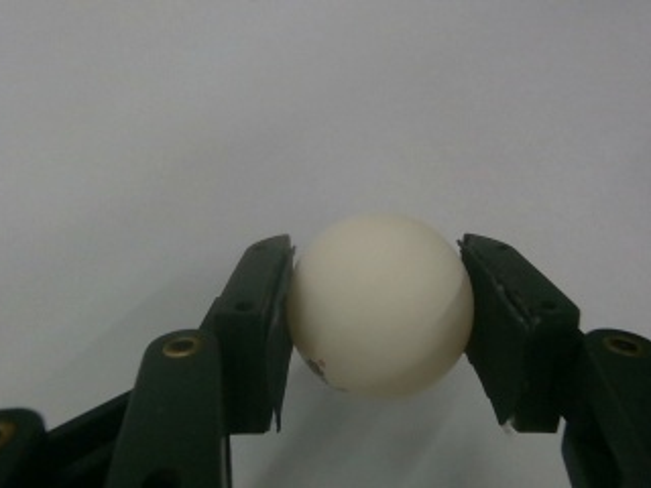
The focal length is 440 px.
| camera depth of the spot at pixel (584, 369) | 2.4 in |
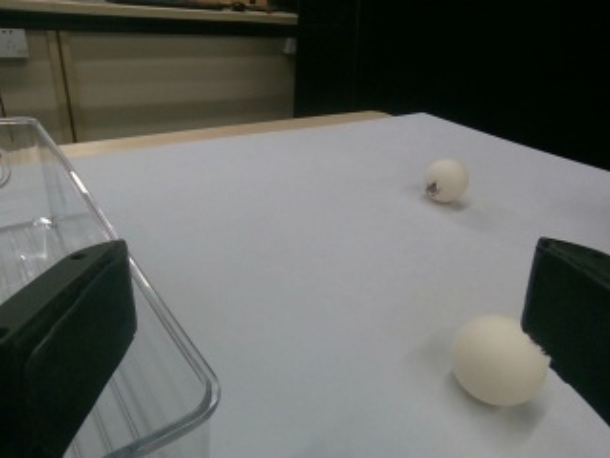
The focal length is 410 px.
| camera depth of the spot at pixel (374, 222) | 13.5 in |
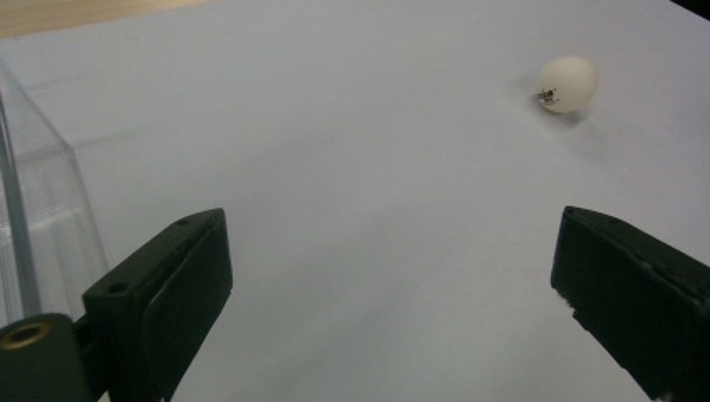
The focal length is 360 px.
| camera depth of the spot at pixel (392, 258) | 7.5 in |
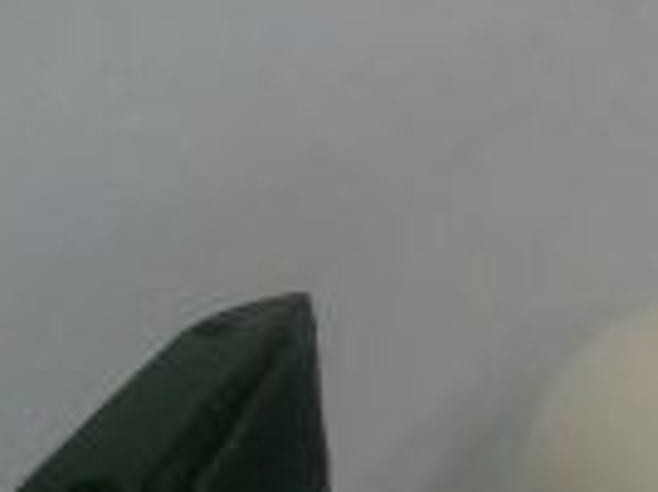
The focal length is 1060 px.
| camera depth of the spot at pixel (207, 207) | 6.2 in |
